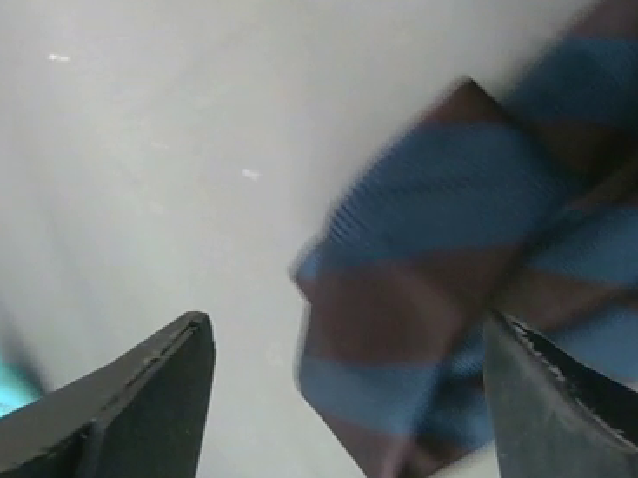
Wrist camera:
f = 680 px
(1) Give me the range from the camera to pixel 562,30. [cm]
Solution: 15.0 cm
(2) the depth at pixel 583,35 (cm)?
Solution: 14.2 cm
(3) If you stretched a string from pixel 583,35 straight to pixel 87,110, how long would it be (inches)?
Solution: 8.5 in
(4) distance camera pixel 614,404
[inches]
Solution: 3.5 in
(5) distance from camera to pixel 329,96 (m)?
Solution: 0.201 m
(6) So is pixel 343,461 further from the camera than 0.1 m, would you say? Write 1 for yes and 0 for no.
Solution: 1
